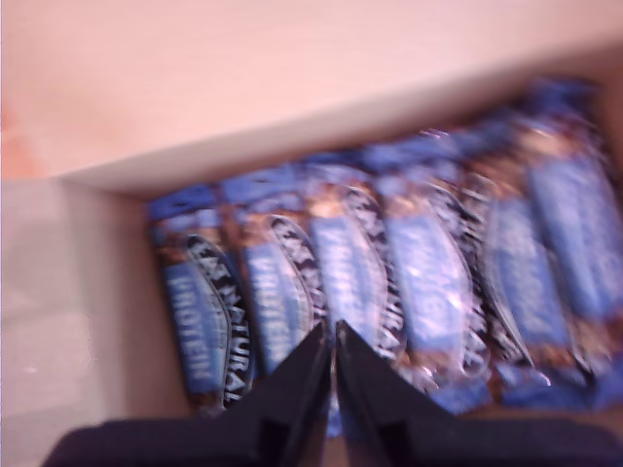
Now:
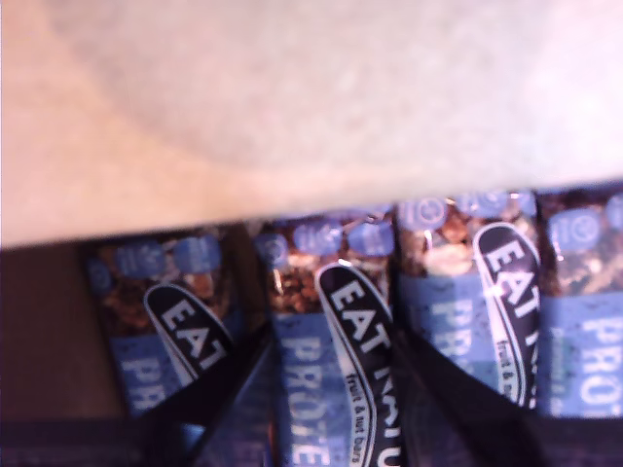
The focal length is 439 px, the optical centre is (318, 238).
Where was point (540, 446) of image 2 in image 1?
on the gripper
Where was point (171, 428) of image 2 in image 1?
on the gripper
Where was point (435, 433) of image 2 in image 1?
on the gripper
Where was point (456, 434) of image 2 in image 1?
on the gripper
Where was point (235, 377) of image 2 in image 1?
on the gripper
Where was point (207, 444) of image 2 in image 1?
on the gripper
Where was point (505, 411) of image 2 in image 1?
on the gripper
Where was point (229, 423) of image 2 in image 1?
on the gripper
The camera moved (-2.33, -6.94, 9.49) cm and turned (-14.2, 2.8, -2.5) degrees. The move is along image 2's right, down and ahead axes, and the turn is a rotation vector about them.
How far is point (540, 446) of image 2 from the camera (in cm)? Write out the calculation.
Same point in image 1: it moves with the camera, so can't triangulate
Depth by eye ≈ 5.3 cm
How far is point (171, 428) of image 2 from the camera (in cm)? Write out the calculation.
Same point in image 1: it moves with the camera, so can't triangulate
Depth by eye ≈ 6.3 cm
